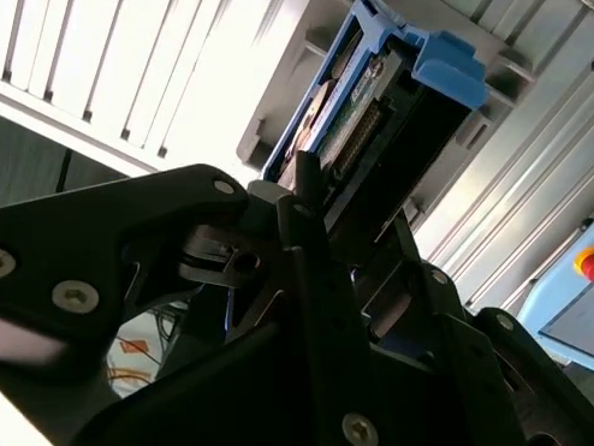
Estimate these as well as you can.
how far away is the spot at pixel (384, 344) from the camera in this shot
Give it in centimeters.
12.2cm.
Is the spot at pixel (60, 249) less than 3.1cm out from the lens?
No.
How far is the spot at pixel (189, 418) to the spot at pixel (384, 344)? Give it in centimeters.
6.9cm.
